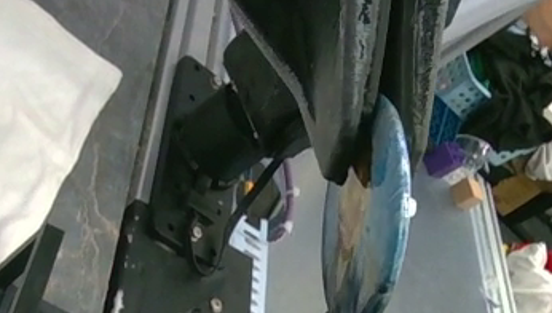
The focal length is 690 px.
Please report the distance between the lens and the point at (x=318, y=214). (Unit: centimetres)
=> About 66.1 centimetres
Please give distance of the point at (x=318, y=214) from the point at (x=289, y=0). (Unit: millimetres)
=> About 511 millimetres
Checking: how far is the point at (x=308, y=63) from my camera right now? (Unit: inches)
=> About 5.7 inches
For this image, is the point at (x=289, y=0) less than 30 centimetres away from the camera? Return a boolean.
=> True
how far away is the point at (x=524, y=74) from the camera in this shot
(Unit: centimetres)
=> About 106.1 centimetres
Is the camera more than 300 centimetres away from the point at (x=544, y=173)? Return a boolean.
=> False
